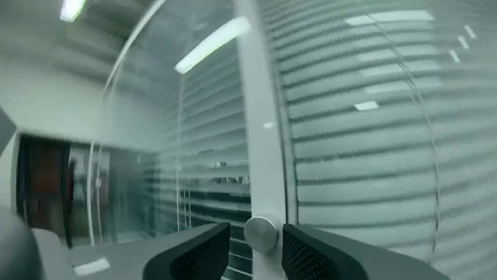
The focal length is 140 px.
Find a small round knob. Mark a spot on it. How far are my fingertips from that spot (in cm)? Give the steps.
Where the fingertips would meet: pixel (247, 226), depth ≈ 10.7 cm
Small round knob: pixel (260, 232), depth ≈ 10.9 cm
Ahead = object depth - fingertip depth = 10.9 - 10.7 = 0.2 cm
Right of the fingertips ≈ 1.1 cm
Down from the fingertips ≈ 0.6 cm
Distance = √(ahead² + right² + down²) = √(0.2² + 1.1² + 0.6²) = 1.3 cm
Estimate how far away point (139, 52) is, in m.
0.559
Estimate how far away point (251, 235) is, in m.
0.112
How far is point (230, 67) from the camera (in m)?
0.199
